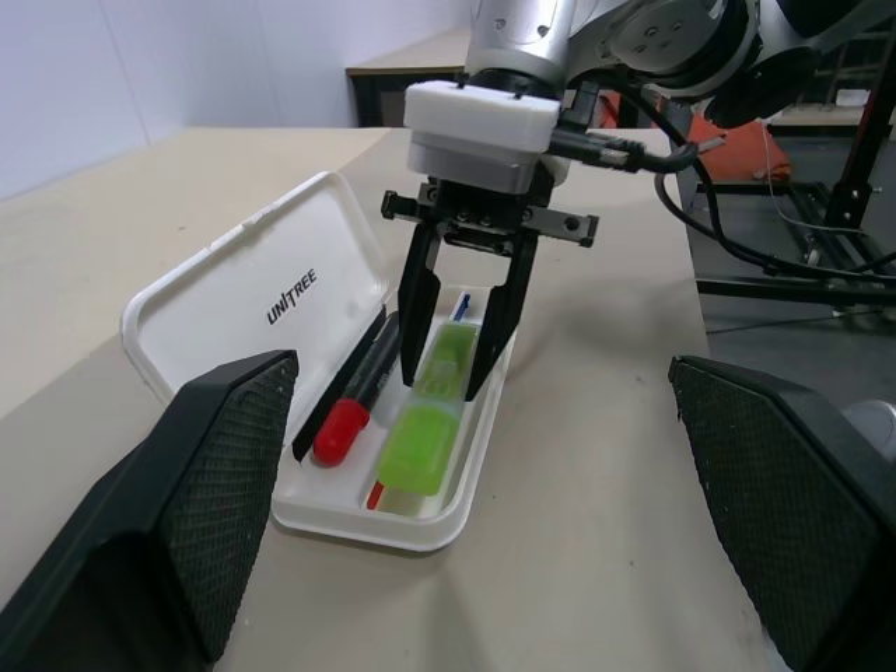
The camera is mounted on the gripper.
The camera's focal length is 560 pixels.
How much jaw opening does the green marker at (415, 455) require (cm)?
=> 2.3cm.
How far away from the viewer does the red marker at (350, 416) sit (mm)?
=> 231mm.
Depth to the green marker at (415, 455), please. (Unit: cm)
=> 21.6cm.
